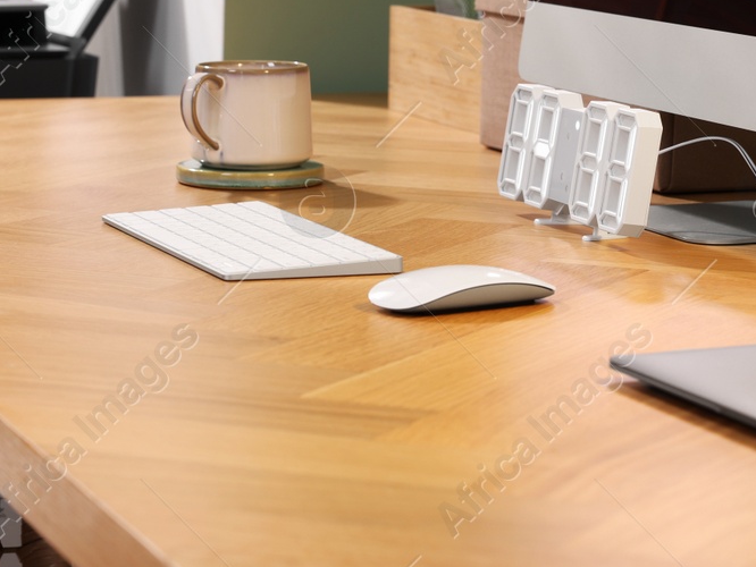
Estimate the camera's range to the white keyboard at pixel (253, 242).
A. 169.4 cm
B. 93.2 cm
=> A
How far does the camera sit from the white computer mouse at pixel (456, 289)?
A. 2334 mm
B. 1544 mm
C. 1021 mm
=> B
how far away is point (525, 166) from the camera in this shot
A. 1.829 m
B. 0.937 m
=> A
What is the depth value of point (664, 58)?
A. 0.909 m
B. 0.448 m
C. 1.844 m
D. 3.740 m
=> C
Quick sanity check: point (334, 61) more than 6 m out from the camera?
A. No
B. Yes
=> A
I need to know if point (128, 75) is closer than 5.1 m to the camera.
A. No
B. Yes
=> B
